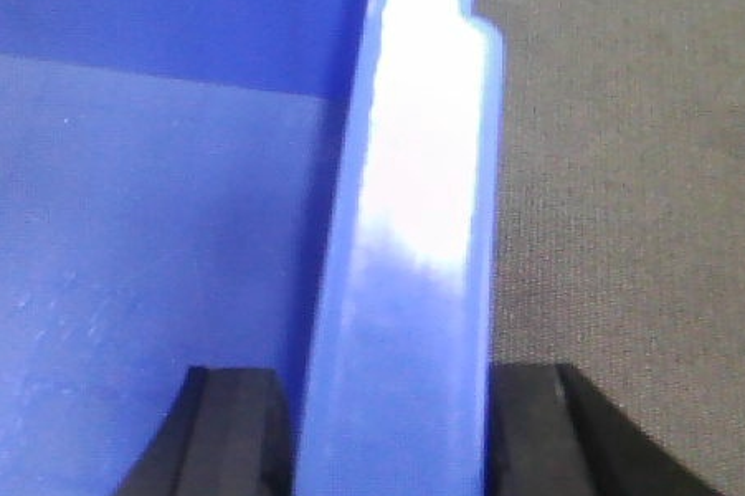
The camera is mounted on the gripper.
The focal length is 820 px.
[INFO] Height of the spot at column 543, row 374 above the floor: 19.4 cm.
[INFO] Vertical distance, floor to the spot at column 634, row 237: 0.0 cm.
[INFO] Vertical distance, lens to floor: 29.8 cm.
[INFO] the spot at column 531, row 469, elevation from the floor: 20.4 cm.
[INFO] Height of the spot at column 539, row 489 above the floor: 20.6 cm.
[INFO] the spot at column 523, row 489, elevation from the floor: 20.5 cm.
